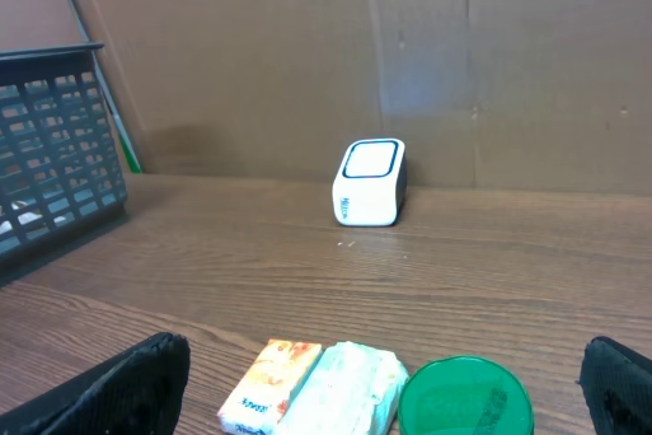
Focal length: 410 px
how far forward along the gripper's axis is the green can relative to the finger tips
In millimetres, please. No need to be exact. 75
What left-right shift would put the TCP in line with the green can in millimetres? No need to be exact. Use signs: + is right. 39
